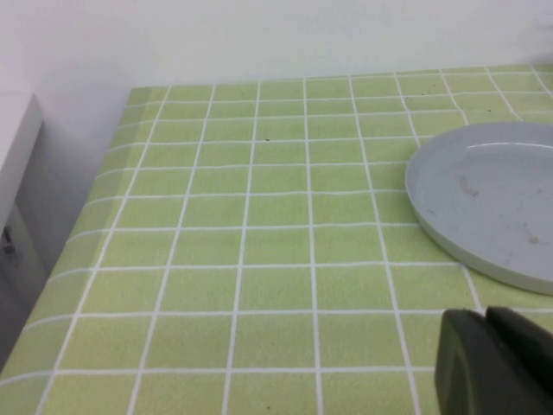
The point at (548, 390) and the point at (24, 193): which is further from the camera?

The point at (24, 193).

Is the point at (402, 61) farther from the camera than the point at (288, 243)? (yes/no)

Yes.

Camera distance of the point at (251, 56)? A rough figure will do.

Around 57 centimetres.

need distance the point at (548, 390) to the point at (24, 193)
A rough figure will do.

Around 69 centimetres.

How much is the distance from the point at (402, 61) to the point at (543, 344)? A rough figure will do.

Around 54 centimetres.

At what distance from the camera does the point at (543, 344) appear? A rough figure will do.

Around 9 centimetres.

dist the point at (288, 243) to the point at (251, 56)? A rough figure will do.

Around 27 centimetres.

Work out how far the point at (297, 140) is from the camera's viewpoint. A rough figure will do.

Around 49 centimetres.

